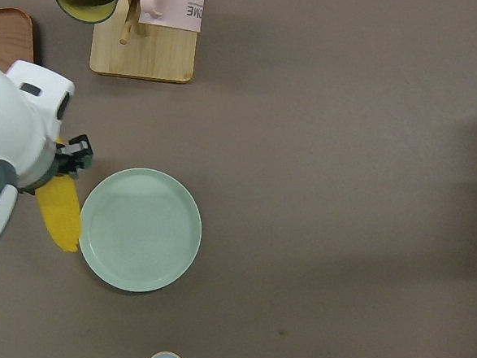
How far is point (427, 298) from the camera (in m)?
0.842
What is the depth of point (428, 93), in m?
0.873
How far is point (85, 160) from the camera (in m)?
0.857
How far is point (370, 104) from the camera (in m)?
0.873
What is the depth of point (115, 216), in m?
0.848
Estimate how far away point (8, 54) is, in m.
0.868
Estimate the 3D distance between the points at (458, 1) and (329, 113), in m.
0.276
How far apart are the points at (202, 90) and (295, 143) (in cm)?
16.7
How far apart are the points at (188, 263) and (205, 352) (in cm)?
13.7
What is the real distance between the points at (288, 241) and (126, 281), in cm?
25.5
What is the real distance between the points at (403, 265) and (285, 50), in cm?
38.1
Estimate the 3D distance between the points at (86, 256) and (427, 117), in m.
0.571
